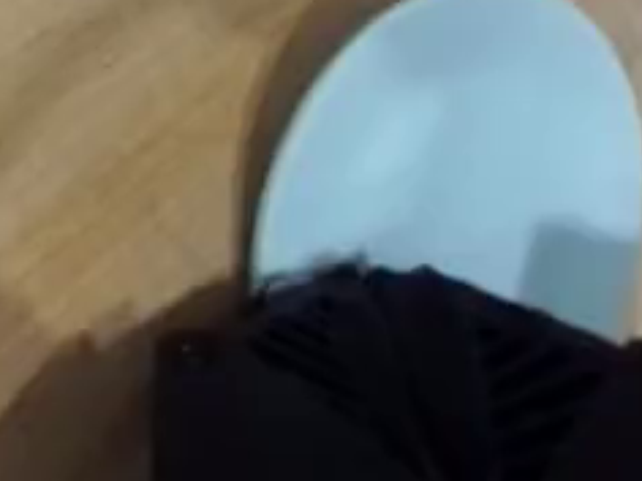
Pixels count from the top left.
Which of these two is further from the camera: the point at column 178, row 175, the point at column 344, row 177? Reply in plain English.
The point at column 344, row 177 is further away.
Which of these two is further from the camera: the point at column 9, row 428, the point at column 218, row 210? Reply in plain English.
The point at column 218, row 210 is further away.
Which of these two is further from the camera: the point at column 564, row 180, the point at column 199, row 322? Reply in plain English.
The point at column 564, row 180 is further away.
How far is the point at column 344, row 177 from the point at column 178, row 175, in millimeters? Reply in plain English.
Just about 45 mm.
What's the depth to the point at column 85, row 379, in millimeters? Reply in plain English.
156 mm, roughly.
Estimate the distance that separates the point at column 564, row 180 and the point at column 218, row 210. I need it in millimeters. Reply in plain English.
roughly 80 mm
